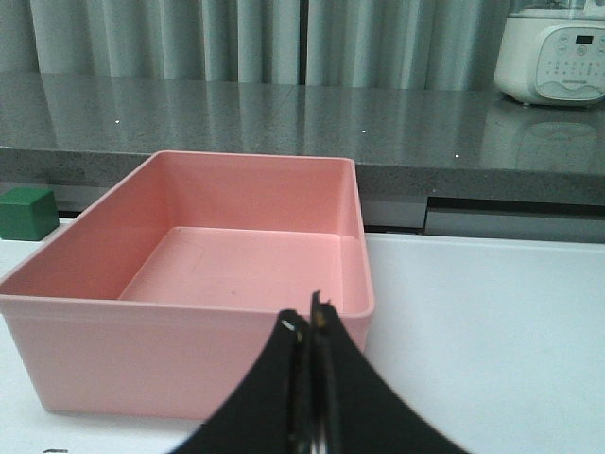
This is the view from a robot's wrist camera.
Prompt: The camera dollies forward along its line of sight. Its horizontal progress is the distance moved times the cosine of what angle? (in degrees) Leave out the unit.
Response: 26

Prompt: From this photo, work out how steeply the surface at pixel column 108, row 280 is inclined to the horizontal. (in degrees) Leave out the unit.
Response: 87

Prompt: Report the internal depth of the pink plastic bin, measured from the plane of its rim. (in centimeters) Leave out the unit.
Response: 10

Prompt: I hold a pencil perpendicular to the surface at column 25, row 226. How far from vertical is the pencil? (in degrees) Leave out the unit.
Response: 89

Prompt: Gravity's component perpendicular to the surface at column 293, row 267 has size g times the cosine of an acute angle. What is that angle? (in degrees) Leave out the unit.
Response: 1

